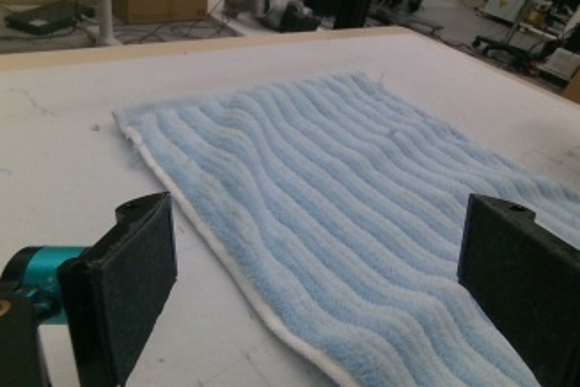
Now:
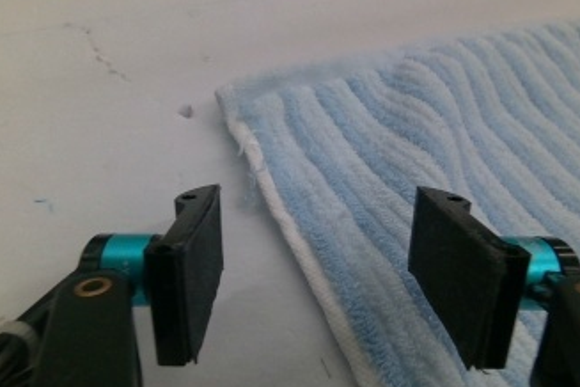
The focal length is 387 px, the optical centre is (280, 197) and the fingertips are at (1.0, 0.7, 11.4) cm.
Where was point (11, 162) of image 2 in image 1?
out of view
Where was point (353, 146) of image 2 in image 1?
[200, 135]
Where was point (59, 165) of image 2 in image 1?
[12, 154]
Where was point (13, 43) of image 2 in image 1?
out of view
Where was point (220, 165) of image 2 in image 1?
[117, 149]
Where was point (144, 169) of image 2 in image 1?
[69, 154]
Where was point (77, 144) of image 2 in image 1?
[23, 145]
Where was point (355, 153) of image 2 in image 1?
[201, 138]
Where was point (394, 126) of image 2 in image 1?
[228, 126]
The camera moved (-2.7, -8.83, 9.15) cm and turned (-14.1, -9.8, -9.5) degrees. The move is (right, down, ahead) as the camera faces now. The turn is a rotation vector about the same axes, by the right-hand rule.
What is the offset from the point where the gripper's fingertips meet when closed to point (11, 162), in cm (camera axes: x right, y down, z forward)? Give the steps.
Match in image 1: out of view, so can't triangulate
Depth by eye ~ 12.4 cm
Right of the camera = (x - centre x) * depth / focal length = (11 - 280) * 12.4 / 387 = -8.6 cm
Down from the camera = (y - centre y) * depth / focal length = (162 - 197) * 12.4 / 387 = -1.1 cm
From the fingertips = (right, down, depth) - fingertips = (-8.6, -1.1, 12.4) - (1.0, 0.7, 11.4) = (-9.6, -1.8, 1.0) cm
Between the fingers? no
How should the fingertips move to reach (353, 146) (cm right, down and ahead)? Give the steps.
Match in image 1: (200, 135)
Lens distortion: small
Corrected for the turn = (200, 135) rotated by (14.1, 9.8, 9.5) degrees = (284, 26)
Disparity in y = 26 - 146 = -120 px
Pixels from centre = 26 - 197 = -171 px
Depth = (focal length * move down - pixels from centre * move ahead) / disparity = (387 * (-8.83) - (-171) * 9.15) / (-120) = (-3417.21 - (-1564.65)) / (-120) = -1852.56 / (-120) = 15.4 cm
Right of the camera = (x - centre x) * depth / focal length = (353 - 280) * 15.4 / 387 = 2.9 cm
Down from the camera = (y - centre y) * depth / focal length = (146 - 197) * 15.4 / 387 = -2.0 cm
From the fingertips = (right, down, depth) - fingertips = (2.9, -2.0, 15.4) - (1.0, 0.7, 11.4) = (1.9, -2.7, 4.0) cm
Between the fingers? no
